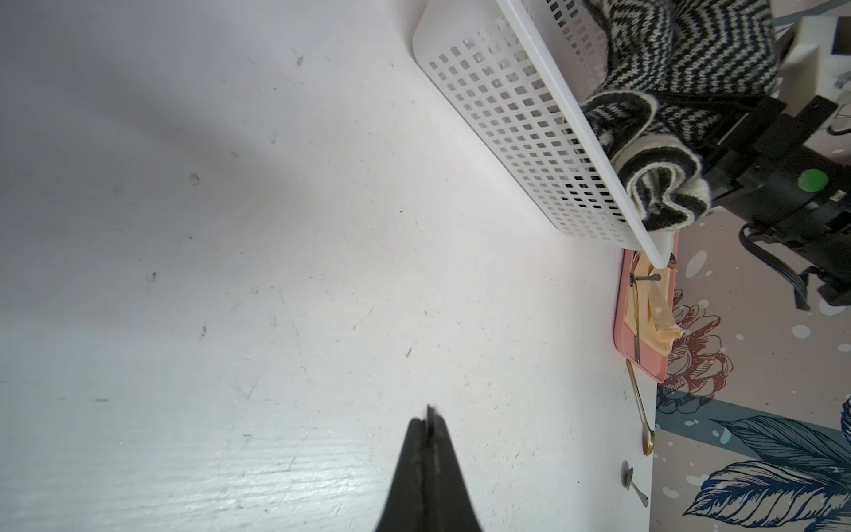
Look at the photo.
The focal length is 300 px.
- TCP advance needed to reach the scarf located at (690, 69) (mm): 225
- vertical aim offset for the scarf located at (690, 69), gripper frame (mm; count down as positive): -109
- left or right from the fingertips to the scarf located at (690, 69): right
